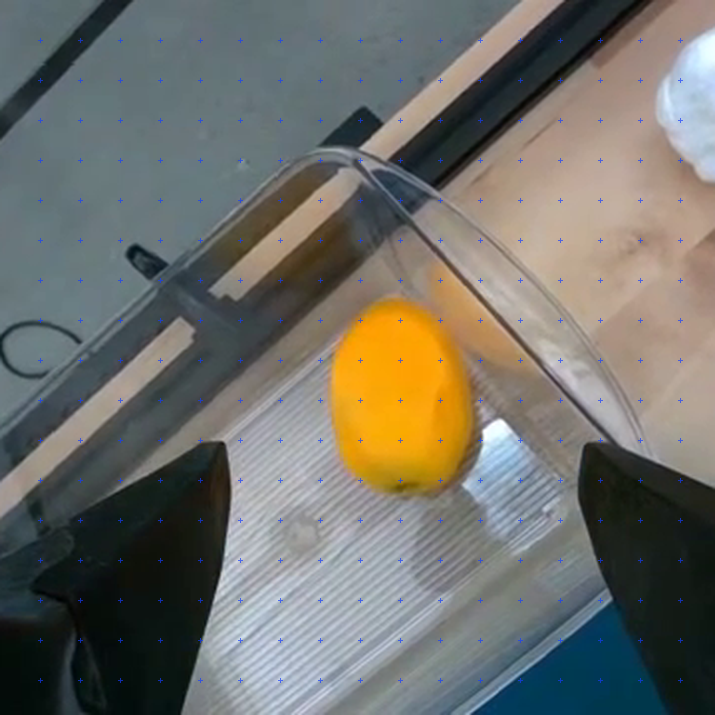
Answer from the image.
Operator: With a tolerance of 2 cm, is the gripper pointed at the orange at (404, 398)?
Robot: No
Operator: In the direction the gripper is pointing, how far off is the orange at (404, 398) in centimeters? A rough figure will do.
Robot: 11 cm
